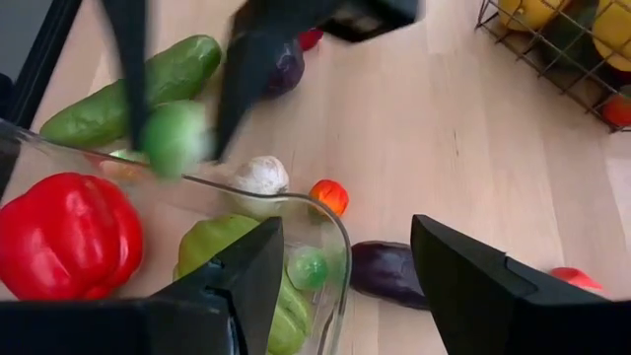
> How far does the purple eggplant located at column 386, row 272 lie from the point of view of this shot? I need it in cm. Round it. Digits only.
21
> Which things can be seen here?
There is a clear container, a red bell pepper, a green pepper-like item, a cucumber, a whitish bulb, dark purple produce, small round green items, small red and orange pieces, and a wire basket with yellow produce.
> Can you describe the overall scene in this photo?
A dark gripper is working above a light wooden surface scattered with produce. A clear container in the foreground holds some of the pieces, and a wire basket with more sits in the far corner. A blurry green item is close to the camera near the gripper's fingers.
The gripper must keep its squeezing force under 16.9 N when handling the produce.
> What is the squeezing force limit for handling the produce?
16.9 N
